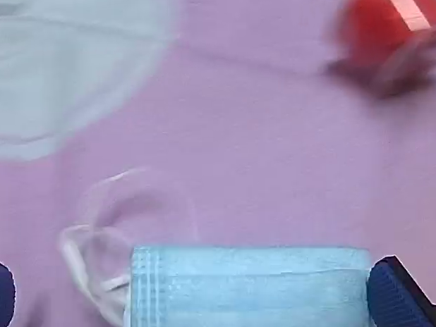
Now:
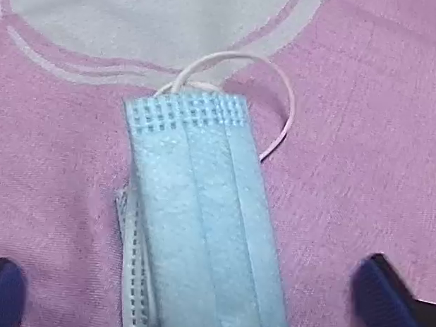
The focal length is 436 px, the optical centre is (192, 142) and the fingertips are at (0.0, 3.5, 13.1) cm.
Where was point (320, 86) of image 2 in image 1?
[146, 138]
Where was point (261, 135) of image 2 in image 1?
[80, 195]
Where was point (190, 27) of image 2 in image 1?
[44, 98]
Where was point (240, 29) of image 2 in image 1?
[86, 92]
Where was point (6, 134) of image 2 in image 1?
out of view
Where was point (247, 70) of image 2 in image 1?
[83, 133]
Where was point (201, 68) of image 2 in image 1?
[46, 135]
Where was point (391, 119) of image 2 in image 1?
[212, 163]
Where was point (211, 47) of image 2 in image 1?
[57, 114]
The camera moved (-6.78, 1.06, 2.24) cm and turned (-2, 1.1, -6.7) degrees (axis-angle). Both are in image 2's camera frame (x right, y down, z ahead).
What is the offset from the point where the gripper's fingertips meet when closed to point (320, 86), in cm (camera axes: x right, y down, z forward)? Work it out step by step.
Same point in image 1: (146, 138)
Lens distortion: small
With the camera's turn undone = (146, 138) rotated by (2, -1.1, 6.7) degrees = (139, 117)
Shift in x = 139 - 320 = -181 px
Pixels from centre = 139 - 192 = -53 px
Depth = (focal length * move right - pixels from centre * move ahead) / shift = (436 * (-6.78) - (-53) * 2.24) / (-181) = (-2956.08 - (-118.72)) / (-181) = -2837.36 / (-181) = 15.7 cm
Right of the camera ~ 4.8 cm
Down from the camera ~ -2.1 cm
Offset = (right, down, depth) - fingertips = (4.8, -2.1, 15.7) - (0.0, 3.5, 13.1) = (4.8, -5.6, 2.6) cm
Between the fingers? no
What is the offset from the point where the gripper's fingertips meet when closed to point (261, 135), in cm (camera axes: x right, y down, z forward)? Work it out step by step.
Same point in image 1: (80, 195)
Lens distortion: small
With the camera's turn undone = (80, 195) rotated by (2, -1.1, 6.7) degrees = (67, 166)
Shift in x = 67 - 261 = -194 px
Pixels from centre = 67 - 192 = -125 px
Depth = (focal length * move right - pixels from centre * move ahead) / shift = (436 * (-6.78) - (-125) * 2.24) / (-194) = (-2956.08 - (-280)) / (-194) = -2676.08 / (-194) = 13.8 cm
Right of the camera = (x - centre x) * depth / focal length = (261 - 192) * 13.8 / 436 = 2.2 cm
Down from the camera = (y - centre y) * depth / focal length = (135 - 142) * 13.8 / 436 = -0.2 cm
Offset = (right, down, depth) - fingertips = (2.2, -0.2, 13.8) - (0.0, 3.5, 13.1) = (2.2, -3.7, 0.7) cm
Between the fingers? no
